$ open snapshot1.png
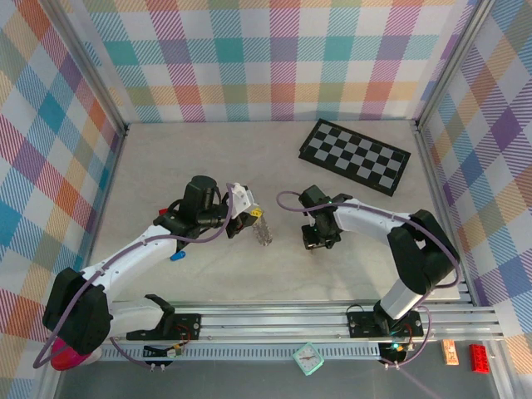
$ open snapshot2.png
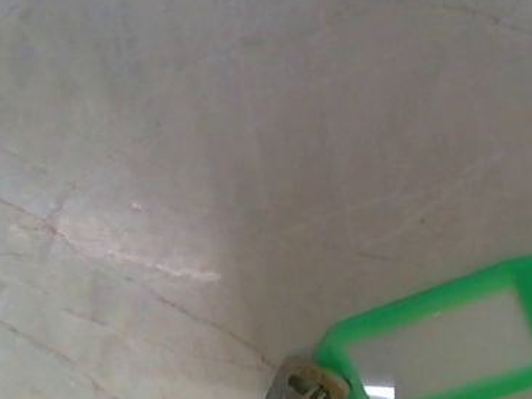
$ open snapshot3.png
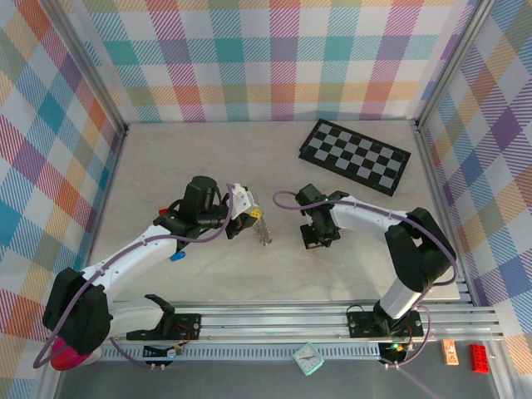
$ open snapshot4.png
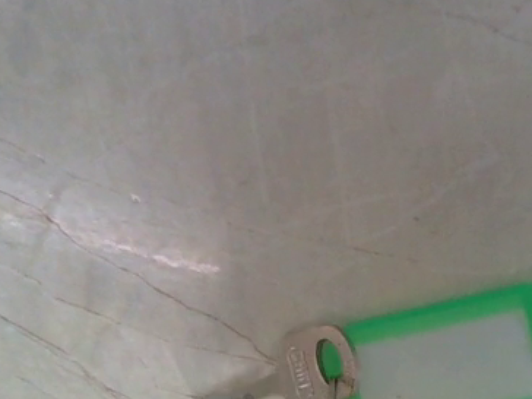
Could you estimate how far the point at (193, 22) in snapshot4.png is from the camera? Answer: 3.4 inches
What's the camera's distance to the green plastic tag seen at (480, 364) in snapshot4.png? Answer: 3.9 inches
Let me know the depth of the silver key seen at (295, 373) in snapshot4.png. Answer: 4.1 inches
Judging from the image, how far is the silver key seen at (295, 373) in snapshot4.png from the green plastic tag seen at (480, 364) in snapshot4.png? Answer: 1.3 inches
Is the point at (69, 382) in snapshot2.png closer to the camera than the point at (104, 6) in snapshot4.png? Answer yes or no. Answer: no
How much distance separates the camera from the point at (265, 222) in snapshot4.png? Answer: 3.8 inches
